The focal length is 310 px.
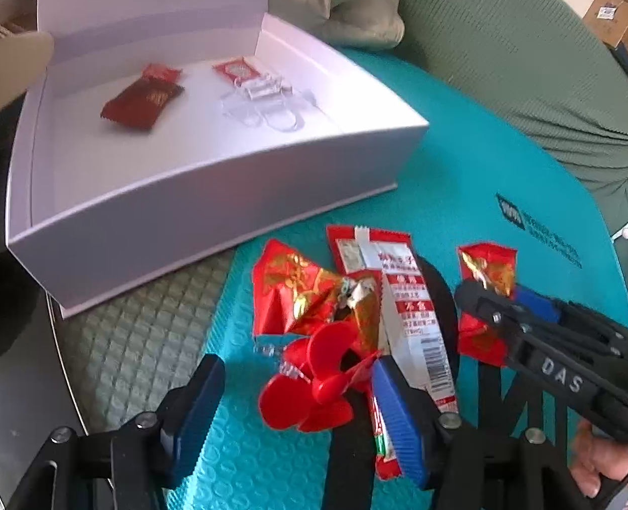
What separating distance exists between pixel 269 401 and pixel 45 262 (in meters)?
0.098

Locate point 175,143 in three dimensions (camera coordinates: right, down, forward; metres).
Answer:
(-0.090, -0.076, 0.180)

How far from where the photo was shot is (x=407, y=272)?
175 millimetres

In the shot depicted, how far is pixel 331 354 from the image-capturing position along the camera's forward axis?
0.339 ft

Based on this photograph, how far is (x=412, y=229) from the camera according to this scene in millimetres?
201

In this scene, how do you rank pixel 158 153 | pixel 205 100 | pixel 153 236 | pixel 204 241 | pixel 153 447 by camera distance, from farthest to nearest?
pixel 205 100, pixel 158 153, pixel 204 241, pixel 153 236, pixel 153 447

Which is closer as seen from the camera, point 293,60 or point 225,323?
point 225,323

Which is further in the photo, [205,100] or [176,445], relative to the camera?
[205,100]

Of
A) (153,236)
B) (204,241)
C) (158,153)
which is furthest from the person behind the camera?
(158,153)

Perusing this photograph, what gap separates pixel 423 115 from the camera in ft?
1.039

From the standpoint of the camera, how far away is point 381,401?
0.320 ft

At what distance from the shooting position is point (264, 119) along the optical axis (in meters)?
0.213

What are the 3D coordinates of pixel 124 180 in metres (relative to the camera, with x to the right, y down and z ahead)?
(-0.112, -0.047, 0.155)

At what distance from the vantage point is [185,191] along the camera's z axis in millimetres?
106

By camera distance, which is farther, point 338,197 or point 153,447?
point 338,197

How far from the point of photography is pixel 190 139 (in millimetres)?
185

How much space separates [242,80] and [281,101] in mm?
49

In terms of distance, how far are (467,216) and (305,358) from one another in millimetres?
199

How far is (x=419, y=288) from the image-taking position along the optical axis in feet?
0.557

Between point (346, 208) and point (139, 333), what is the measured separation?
138mm

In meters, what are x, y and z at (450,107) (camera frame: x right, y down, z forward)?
(0.195, -0.214, 0.372)

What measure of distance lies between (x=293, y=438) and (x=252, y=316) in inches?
2.29

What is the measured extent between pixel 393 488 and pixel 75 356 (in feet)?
0.525
